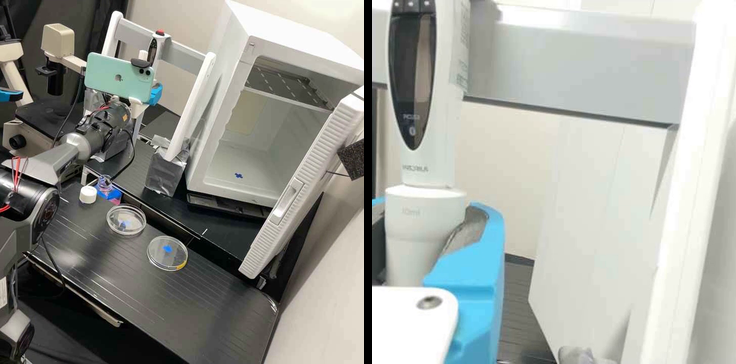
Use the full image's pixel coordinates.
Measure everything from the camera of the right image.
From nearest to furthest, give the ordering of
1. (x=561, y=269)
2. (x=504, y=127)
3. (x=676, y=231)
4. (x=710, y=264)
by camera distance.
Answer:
1. (x=676, y=231)
2. (x=710, y=264)
3. (x=561, y=269)
4. (x=504, y=127)

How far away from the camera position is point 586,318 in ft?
1.08

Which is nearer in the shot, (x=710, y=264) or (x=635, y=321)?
(x=635, y=321)

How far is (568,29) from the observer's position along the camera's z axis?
164mm

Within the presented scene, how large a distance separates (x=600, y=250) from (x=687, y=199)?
0.562 feet

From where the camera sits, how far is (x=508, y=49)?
0.17 m

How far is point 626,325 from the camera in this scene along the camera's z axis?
269 mm

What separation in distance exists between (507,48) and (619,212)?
0.18 meters

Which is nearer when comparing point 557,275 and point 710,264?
point 710,264

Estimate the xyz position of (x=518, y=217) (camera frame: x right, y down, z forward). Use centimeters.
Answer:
(-11.6, 11.9, 108.1)

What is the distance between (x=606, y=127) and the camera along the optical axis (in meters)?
0.33

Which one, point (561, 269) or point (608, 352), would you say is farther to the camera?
point (561, 269)

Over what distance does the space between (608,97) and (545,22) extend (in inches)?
1.90

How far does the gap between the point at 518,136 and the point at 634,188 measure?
0.78m

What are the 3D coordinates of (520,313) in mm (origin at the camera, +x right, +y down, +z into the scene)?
(-57, 220, 551)

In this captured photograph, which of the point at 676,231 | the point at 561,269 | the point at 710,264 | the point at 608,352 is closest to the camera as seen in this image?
the point at 676,231

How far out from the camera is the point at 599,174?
0.34 metres

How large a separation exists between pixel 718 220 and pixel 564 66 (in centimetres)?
13.3

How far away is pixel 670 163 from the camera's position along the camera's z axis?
0.553 ft

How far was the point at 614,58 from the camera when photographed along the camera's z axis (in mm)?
164

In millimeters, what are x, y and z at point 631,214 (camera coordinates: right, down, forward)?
(64, 27, 277)

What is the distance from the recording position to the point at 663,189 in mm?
172

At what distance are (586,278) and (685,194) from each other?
202mm
